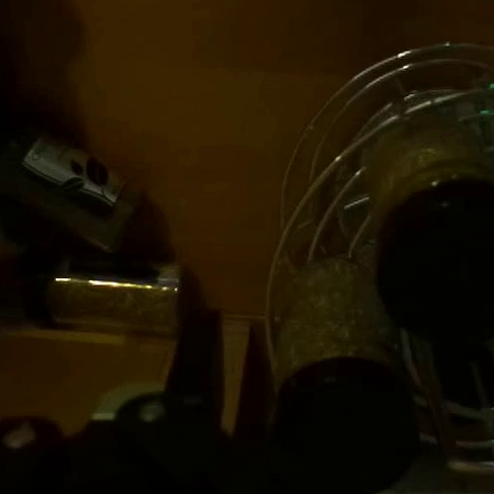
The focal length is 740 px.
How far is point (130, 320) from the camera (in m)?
0.44
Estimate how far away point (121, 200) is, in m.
0.41
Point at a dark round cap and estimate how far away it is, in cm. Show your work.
Position in the image: (464, 269)
Opposite edges: (462, 180), (462, 340)
Size in pixels = 340 - 180 = 160 px
Physical size ≈ 4.3 cm
Depth = focal length · physical size / size in pixels = 740 · 4.3 / 160 = 19.9 cm
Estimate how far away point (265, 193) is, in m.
0.44
